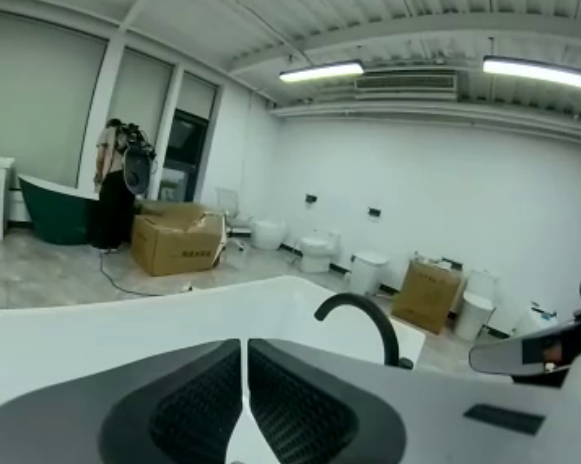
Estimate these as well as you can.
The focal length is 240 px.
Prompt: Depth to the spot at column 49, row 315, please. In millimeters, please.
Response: 430 millimeters

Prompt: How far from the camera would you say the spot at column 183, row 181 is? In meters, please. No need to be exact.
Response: 3.70 meters

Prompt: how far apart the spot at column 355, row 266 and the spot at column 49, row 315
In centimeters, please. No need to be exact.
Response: 305 centimeters

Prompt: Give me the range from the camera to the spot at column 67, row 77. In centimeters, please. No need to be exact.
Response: 188 centimeters

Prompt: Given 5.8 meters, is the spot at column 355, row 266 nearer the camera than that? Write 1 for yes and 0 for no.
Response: 1

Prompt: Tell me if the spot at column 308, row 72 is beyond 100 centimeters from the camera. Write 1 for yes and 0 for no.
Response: 1

